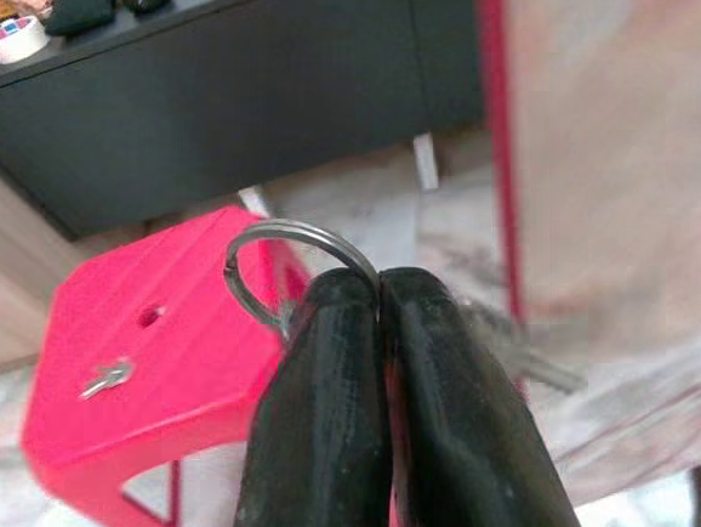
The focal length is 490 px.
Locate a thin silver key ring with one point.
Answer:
(294, 267)

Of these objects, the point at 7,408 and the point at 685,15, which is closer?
the point at 685,15

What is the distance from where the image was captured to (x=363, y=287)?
3.30 inches

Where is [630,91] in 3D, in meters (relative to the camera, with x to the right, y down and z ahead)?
(0.082, -0.050, 0.141)

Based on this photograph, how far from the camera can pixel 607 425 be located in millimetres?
315

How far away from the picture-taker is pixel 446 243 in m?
0.998

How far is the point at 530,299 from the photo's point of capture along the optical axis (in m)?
0.201

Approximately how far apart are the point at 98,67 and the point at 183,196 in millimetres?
265

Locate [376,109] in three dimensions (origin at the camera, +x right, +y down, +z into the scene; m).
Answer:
(0.046, -0.273, 0.863)

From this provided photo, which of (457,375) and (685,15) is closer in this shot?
(457,375)

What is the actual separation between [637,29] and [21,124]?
0.953 m

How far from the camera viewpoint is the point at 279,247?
593 millimetres

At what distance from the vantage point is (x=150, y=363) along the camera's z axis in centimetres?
45.4

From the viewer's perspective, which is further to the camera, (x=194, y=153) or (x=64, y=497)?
(x=194, y=153)

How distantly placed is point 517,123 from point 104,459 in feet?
1.414

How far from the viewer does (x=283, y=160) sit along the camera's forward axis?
0.918 metres

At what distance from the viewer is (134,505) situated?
499 mm

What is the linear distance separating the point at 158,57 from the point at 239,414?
2.046 feet
